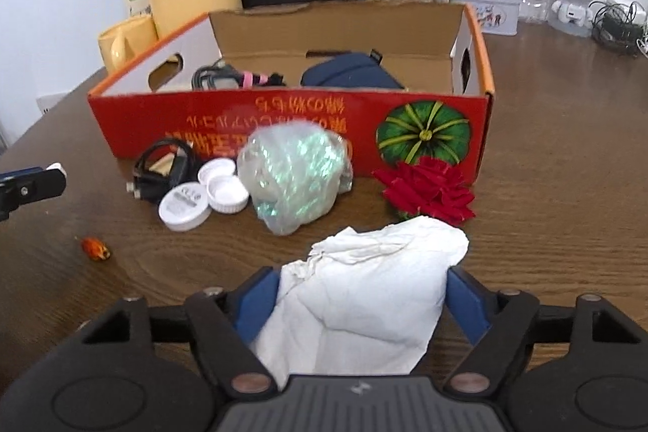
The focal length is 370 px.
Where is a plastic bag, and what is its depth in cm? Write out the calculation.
Location: (293, 168)
Edge pixels: (249, 193), (345, 146)
Size in pixels = √((345 - 249)² + (193 - 146)²) = 107 px
Real size ≈ 6.3 cm
Distance = focal length · real size / size in pixels = 370 · 6.3 / 107 = 21.8 cm
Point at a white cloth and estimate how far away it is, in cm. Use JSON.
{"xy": [360, 308], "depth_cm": 12.7}
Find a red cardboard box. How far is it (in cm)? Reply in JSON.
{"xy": [432, 48], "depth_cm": 41.3}
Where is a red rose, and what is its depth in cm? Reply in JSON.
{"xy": [432, 188], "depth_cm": 20.3}
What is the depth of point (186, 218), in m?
0.230
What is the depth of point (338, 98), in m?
0.220
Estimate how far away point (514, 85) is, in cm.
37.0
